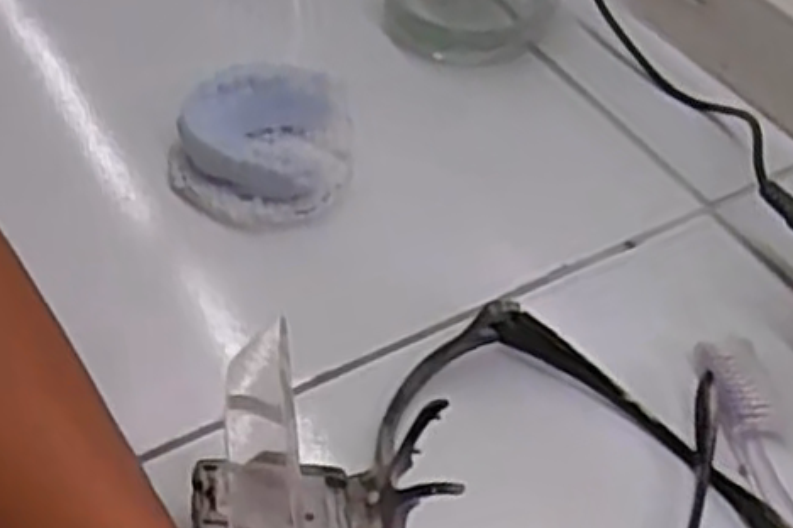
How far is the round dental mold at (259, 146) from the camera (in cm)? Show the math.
Endpoints: (170, 148), (351, 148)
Physical size ≈ 7.0 cm
Apparent size = 351 - 170 = 181 px
Focal length ≈ 1160 px
Depth = focal length * physical size / apparent size = 1160 * 7.0 / 181 = 44.9 cm
